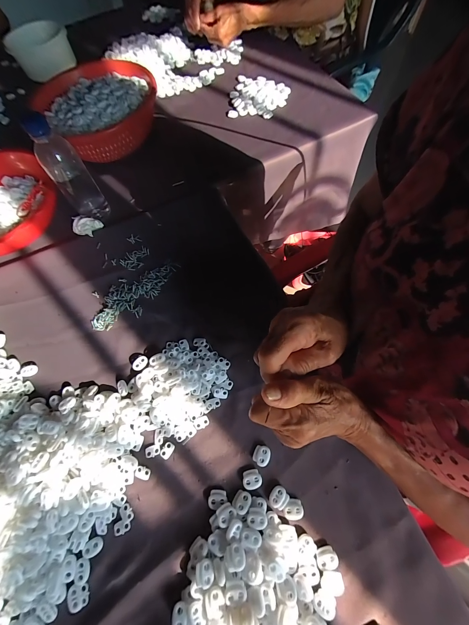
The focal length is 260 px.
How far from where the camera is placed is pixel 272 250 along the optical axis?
39.76 inches

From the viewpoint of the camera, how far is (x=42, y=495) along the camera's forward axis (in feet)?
0.945

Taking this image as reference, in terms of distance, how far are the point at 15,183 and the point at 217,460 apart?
636mm

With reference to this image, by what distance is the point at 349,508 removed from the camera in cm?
29.1

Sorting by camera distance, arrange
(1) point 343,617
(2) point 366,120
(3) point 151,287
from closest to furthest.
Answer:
(1) point 343,617 → (3) point 151,287 → (2) point 366,120

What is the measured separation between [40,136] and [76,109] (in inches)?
7.77

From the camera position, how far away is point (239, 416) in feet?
1.109

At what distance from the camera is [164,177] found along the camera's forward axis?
51.5 centimetres

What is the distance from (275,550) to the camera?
27.1 centimetres

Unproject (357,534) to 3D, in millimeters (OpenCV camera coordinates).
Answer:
(133, 242, 282)

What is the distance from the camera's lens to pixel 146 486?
0.314 meters

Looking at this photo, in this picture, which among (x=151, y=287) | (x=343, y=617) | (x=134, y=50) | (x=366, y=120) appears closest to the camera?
(x=343, y=617)

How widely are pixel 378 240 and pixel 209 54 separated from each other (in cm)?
80.7

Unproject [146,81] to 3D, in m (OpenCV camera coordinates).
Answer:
(-0.183, -0.480, 0.538)

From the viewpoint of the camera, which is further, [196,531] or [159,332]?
[159,332]

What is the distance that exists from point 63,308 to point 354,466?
1.543ft

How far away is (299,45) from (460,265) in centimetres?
88.2

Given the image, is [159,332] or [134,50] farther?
[134,50]

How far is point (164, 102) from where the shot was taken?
63.5cm

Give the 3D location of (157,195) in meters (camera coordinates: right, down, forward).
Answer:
(-0.159, -0.244, 0.539)

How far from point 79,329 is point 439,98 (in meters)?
0.482

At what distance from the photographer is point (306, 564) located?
0.273 meters

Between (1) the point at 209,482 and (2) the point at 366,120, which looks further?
(2) the point at 366,120
